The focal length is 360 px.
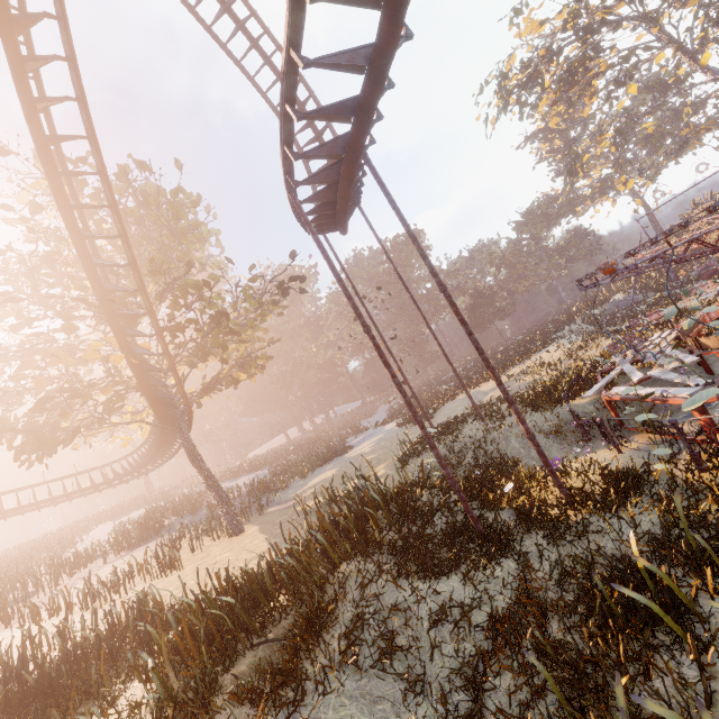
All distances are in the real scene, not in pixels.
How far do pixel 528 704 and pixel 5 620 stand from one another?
66.8 feet

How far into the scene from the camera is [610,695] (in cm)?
408

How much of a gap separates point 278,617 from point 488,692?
15.8ft

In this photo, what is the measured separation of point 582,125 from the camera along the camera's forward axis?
53.3m

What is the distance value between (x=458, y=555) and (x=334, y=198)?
880cm

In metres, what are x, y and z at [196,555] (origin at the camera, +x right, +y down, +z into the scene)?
(-7.48, 8.97, 16.45)

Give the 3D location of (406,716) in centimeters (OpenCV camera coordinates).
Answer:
(65, 497, 501)

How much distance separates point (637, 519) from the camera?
6484mm

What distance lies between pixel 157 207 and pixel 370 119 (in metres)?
14.5

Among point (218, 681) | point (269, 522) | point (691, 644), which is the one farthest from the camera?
point (269, 522)

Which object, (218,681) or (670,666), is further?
(218,681)

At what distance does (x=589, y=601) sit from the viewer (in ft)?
17.5

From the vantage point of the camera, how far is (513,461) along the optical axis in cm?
1177

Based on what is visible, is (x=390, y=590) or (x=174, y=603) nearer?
(x=390, y=590)

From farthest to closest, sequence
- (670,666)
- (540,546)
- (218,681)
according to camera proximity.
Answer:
1. (540,546)
2. (218,681)
3. (670,666)

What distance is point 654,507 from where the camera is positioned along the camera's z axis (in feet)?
20.6

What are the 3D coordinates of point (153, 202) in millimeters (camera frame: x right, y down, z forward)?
(-9542, -7254, 16641)

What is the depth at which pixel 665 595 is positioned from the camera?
14.6ft

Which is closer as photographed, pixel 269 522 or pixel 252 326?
pixel 269 522

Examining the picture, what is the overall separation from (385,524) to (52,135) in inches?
555

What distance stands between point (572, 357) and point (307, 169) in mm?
18210

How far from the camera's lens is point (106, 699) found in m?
8.13

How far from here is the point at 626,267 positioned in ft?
28.8
